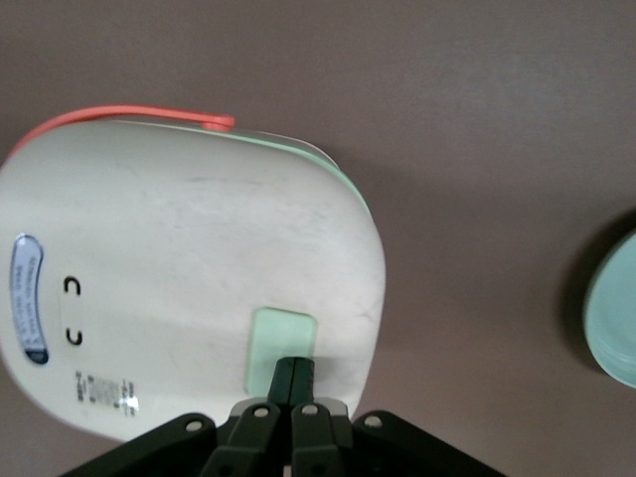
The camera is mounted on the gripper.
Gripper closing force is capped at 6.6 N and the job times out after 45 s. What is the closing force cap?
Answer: 6.6 N
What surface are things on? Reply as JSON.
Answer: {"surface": "plain brownish-grey surface"}
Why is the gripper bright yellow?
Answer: The gripper is black, not yellow.
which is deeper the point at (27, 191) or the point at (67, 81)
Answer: point at (67, 81)
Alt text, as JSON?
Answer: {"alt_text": "A black gripper over a rounded white appliance with a red handle, with a pale green round object at the right edge"}
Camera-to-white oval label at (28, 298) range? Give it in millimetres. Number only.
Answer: 148
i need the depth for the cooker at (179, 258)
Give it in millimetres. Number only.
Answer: 144
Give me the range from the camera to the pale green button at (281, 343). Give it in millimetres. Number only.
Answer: 152
